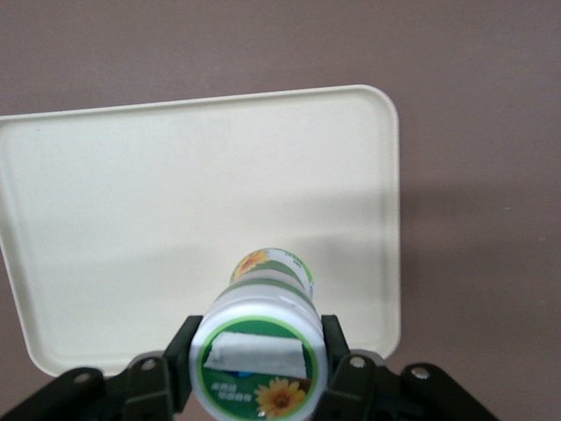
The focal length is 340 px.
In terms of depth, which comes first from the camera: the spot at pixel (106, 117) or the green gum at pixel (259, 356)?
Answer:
the green gum at pixel (259, 356)
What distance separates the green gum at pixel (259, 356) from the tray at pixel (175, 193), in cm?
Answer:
22.8 cm
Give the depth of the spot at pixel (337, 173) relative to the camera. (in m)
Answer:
0.310 m
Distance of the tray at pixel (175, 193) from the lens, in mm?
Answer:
318 mm
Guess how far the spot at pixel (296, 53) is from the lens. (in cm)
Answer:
29.2 cm
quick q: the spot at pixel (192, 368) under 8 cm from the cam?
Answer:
no
